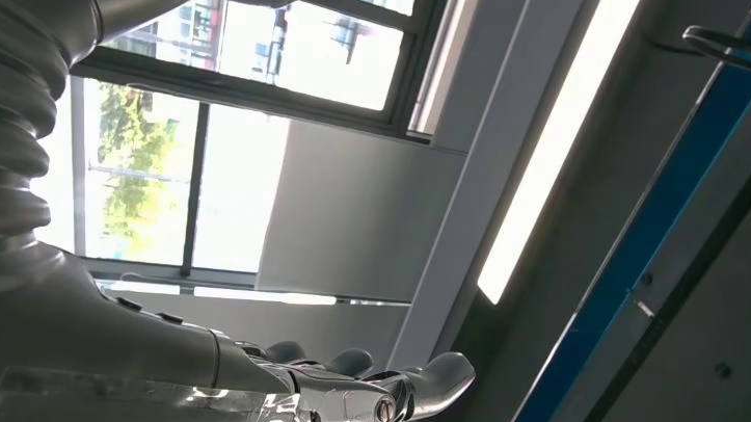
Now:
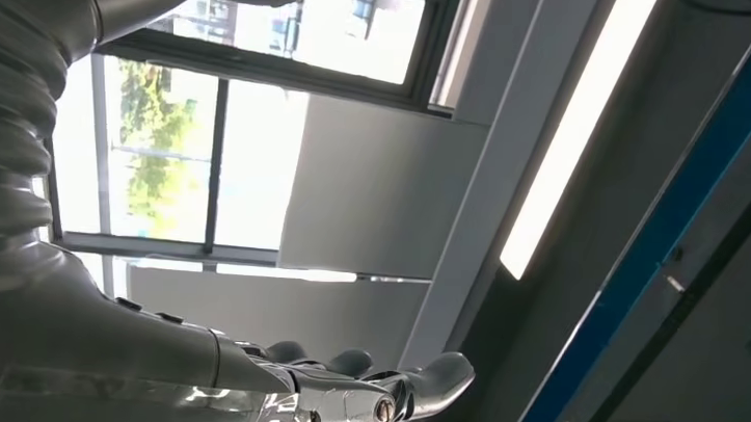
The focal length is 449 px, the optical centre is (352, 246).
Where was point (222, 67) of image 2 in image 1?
[204, 91]
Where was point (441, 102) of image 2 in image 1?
[420, 128]
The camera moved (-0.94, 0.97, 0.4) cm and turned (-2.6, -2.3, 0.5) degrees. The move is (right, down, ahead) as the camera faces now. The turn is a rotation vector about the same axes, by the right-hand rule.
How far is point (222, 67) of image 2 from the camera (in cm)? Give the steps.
Same point in image 1: (204, 91)
Lens distortion: small
With the camera's turn undone = (204, 91) rotated by (2.6, 2.3, -0.5) degrees = (220, 71)
Parallax in y = 71 − 67 = 4 px, too small to triangulate
Depth by eye ≈ 147.3 cm
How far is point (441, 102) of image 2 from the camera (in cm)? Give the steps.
Same point in image 1: (420, 128)
Lens distortion: small
With the camera's turn undone = (420, 128) rotated by (2.6, 2.3, -0.5) degrees = (438, 104)
Parallax in x = 438 − 441 = -3 px, too small to triangulate
Depth by eye ≈ 172.3 cm
